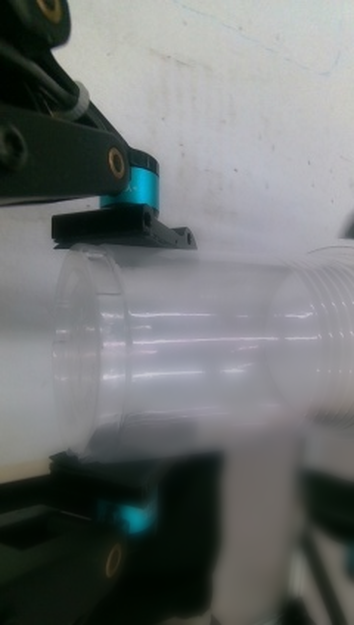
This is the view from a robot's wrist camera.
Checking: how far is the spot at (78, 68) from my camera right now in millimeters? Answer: 189
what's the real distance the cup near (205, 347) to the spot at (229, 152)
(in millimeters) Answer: 211
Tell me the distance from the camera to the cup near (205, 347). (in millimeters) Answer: 77
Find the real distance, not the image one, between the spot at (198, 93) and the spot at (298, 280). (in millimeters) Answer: 201
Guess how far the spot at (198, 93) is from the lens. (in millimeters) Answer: 227
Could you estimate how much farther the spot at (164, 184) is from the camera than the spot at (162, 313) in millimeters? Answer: 142
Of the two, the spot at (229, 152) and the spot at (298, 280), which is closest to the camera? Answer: spot at (298, 280)
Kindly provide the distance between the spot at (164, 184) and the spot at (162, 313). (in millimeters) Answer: 167
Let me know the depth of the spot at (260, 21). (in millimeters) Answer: 248
